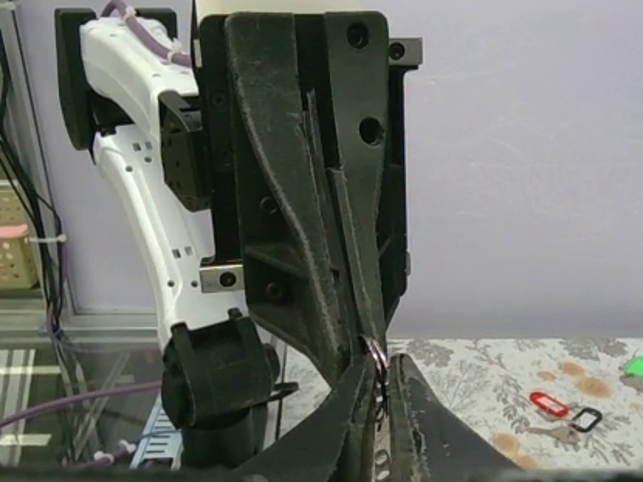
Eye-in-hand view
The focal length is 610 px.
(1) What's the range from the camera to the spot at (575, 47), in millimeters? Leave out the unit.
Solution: 706
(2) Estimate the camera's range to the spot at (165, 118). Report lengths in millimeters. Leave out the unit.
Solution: 368
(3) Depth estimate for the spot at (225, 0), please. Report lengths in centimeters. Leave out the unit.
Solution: 21.1
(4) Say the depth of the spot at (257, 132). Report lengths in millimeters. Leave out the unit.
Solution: 186
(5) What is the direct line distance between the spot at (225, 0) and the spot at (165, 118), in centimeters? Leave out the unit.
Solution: 16.8
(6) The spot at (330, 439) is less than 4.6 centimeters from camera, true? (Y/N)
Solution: N.
